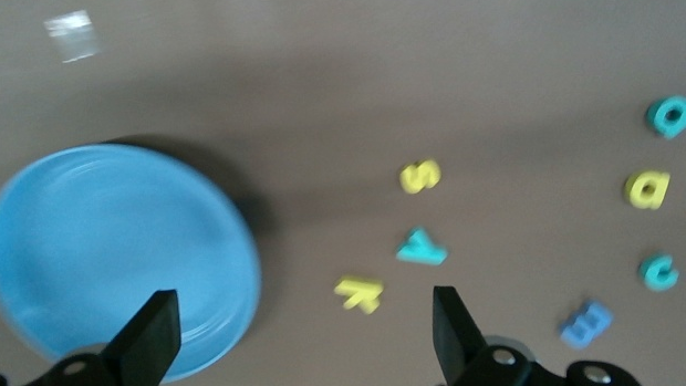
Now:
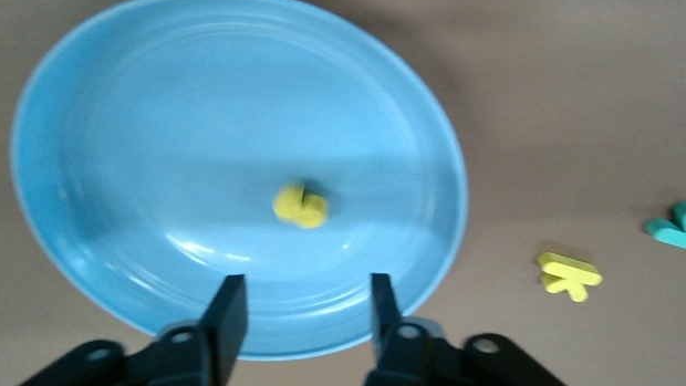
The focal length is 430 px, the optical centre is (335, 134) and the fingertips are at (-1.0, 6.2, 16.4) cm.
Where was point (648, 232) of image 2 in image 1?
[396, 255]
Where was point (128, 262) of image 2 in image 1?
[67, 315]
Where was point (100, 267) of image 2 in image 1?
[45, 316]
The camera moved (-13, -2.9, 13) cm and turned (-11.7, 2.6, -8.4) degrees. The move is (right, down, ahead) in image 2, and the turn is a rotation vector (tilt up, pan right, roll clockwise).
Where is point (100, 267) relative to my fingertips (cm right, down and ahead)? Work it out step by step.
Same point in image 1: (45, 316)
Lens distortion: small
With the camera's turn undone = (45, 316) rotated by (11.7, -2.6, 8.4) degrees = (15, 180)
Disparity in y = 180 - 267 = -87 px
Pixels from centre = 180 - 134 = 46 px
Depth = (focal length * move down - pixels from centre * move ahead) / disparity = (430 * (-2.9) - 46 * 13) / (-87) = (-1247 - 598) / (-87) = -1845 / (-87) = 21.2 cm
Right of the camera ≈ -11.7 cm
Down from the camera ≈ 6.7 cm
From the fingertips = (right, down, depth) - fingertips = (-11.7, 6.7, 21.2) - (-1.0, 6.2, 16.4) = (-10.7, 0.5, 4.8) cm
Would the fingertips close on that exact spot? no
